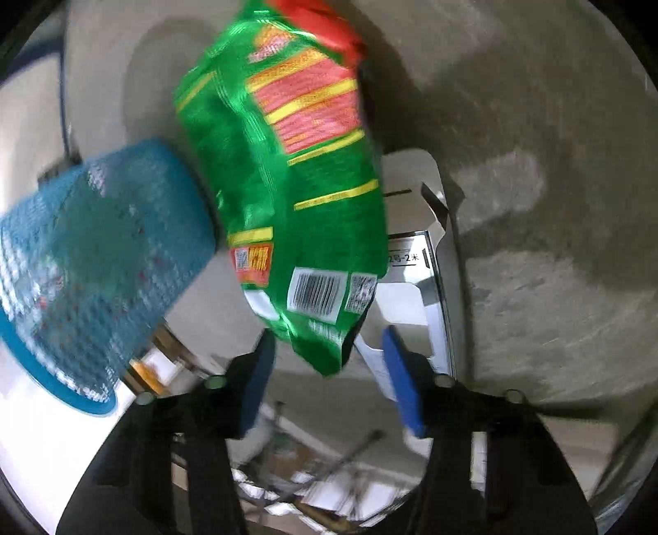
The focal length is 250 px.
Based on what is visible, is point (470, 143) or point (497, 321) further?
point (497, 321)

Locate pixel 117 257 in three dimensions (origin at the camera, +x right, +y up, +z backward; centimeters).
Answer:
(-15.2, 1.0, -13.6)

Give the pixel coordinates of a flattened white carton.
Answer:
[411,247]

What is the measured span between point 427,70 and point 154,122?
0.250m

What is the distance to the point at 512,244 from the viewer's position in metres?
0.107

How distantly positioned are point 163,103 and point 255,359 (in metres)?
0.237

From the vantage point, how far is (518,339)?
0.137 metres

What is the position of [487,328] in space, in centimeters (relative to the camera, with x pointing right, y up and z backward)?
(11.2, -4.0, -14.7)

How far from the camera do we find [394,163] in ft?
0.365

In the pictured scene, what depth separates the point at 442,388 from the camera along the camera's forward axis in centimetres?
7.3

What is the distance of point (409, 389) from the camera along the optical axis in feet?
0.261

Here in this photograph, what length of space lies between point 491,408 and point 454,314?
86mm

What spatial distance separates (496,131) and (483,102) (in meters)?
0.014

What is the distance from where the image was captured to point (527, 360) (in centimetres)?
14.2

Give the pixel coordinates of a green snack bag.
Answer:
[296,198]

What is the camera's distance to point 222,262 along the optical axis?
27.4cm

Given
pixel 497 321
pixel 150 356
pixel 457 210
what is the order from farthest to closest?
pixel 150 356 → pixel 497 321 → pixel 457 210

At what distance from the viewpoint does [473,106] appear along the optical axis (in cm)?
7.8

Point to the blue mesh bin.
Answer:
(94, 255)

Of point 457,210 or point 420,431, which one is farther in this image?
point 457,210
